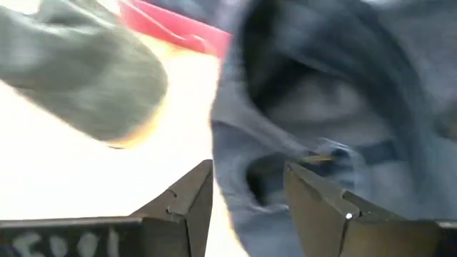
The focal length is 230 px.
Input: How far should I advance the hand so its fingertips are level with the dark hat at <78, 64>?
Output: 15.8 centimeters
Input: Tell me the horizontal and vertical moves to align the end effector with the dark hat at <78, 64>.
Output: Left by 17.4 centimeters / up by 3.8 centimeters
